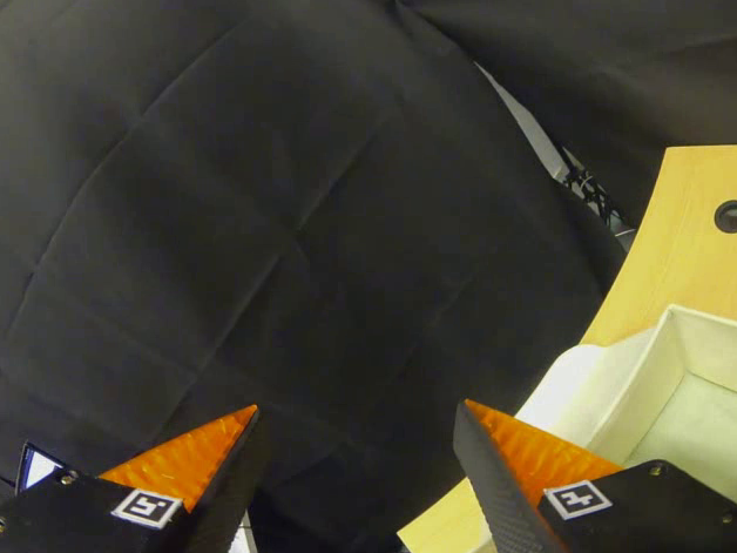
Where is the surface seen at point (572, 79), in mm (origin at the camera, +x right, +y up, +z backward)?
(372, 402, -537)

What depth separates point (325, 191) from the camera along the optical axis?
0.672m

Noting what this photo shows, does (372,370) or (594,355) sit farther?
(372,370)

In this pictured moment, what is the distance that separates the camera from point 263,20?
0.564m

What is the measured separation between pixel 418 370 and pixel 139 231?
24.65 inches

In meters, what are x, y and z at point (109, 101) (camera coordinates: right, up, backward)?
(-0.475, 0.362, -0.518)

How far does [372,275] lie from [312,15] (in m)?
0.606

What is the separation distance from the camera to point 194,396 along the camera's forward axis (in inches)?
25.72

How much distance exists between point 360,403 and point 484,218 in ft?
1.657

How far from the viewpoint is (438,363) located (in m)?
0.796

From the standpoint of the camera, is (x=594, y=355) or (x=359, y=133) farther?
(x=359, y=133)

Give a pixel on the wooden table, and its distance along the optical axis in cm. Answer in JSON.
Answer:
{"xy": [683, 269], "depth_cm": 35.2}

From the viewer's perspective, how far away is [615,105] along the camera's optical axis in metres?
0.515

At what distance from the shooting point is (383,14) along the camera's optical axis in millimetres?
606

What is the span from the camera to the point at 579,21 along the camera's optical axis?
0.399m

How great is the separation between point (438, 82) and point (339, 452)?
3.030 feet

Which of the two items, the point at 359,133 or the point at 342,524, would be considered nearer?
the point at 359,133

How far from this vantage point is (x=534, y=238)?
0.806 m
